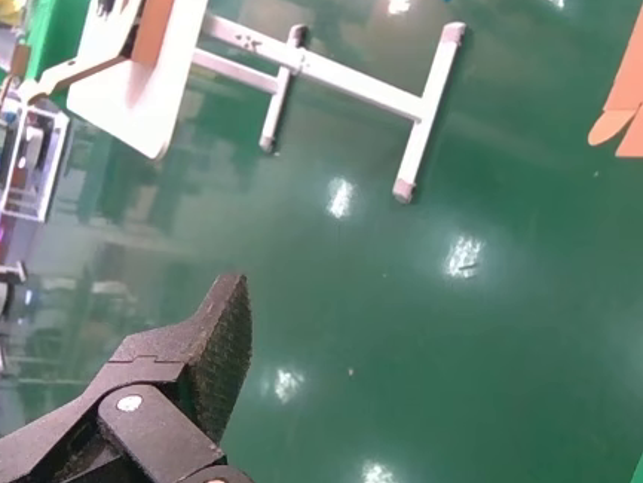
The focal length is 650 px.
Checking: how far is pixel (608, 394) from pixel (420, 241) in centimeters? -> ~74 cm.
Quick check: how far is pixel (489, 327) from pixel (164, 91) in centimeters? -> ~94 cm.
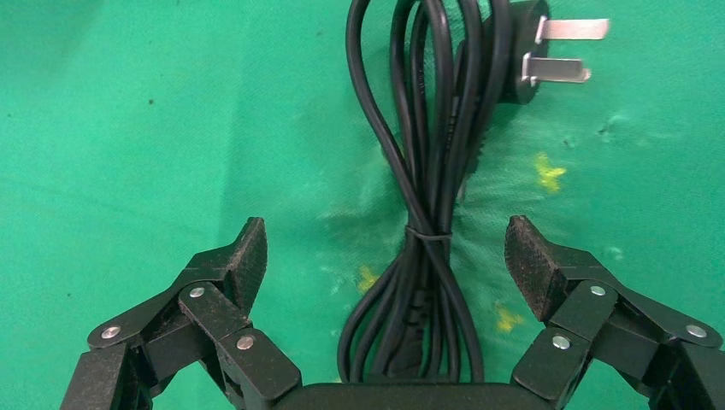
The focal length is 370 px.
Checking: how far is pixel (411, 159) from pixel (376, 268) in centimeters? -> ~7 cm.
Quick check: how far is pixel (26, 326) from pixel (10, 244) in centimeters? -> ~7 cm.
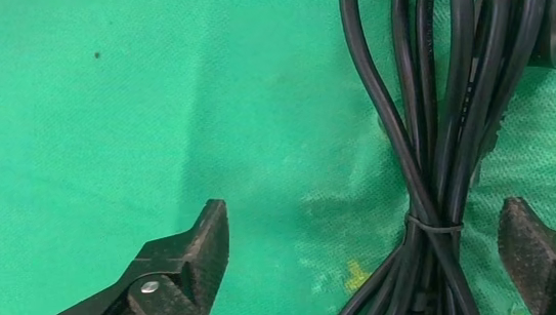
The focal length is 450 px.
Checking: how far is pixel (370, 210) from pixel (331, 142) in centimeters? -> ~4 cm.
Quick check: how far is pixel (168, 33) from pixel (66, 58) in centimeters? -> ~6 cm.
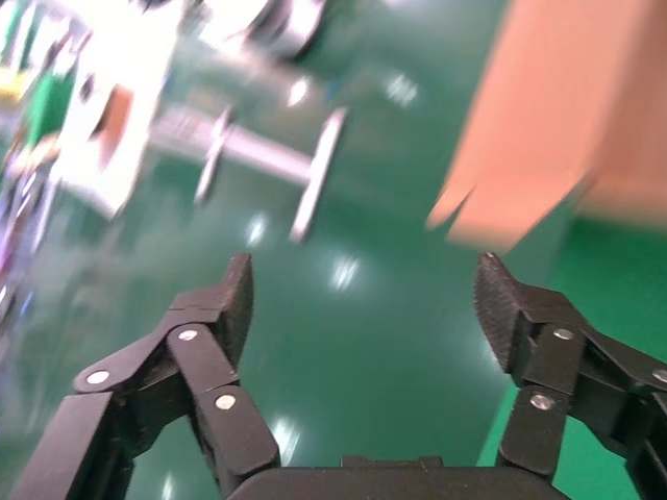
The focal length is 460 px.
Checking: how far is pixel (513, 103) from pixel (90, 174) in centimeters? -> ~159 cm.
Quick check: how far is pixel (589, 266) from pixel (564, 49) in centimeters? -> ~20 cm.
